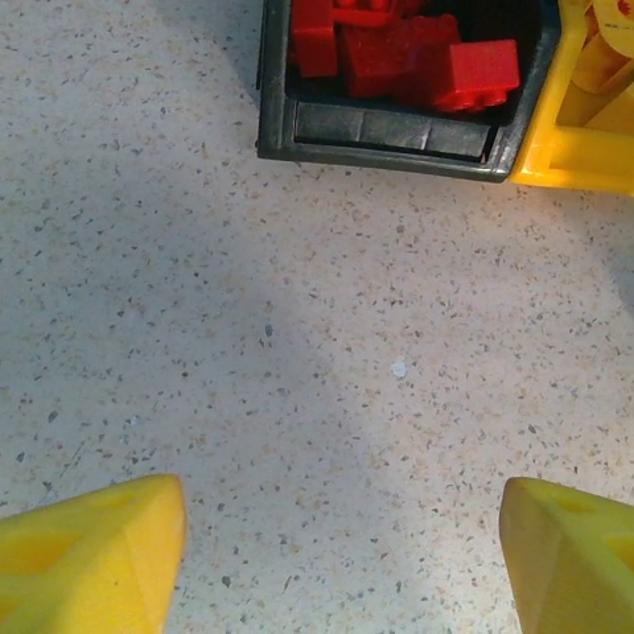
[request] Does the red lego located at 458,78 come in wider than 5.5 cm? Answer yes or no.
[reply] no
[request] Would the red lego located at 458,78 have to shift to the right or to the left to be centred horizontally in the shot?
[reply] left
